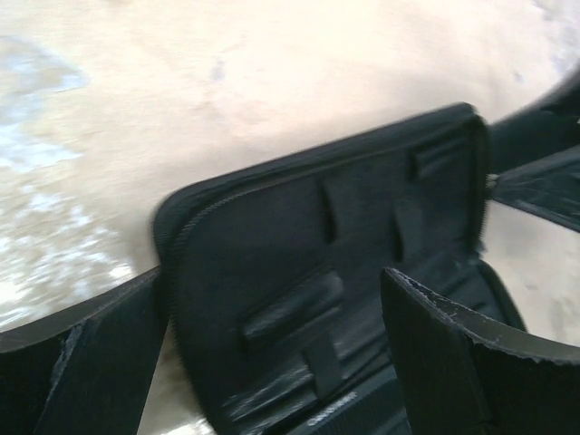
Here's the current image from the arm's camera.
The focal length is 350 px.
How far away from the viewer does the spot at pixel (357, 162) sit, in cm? 16.9 cm
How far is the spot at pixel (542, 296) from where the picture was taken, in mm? 304 mm
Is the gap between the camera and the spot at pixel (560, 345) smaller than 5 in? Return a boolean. True
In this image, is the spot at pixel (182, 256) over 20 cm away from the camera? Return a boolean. False
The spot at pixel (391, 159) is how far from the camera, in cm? 18.3 cm
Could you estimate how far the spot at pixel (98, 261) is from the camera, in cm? 14.7 cm
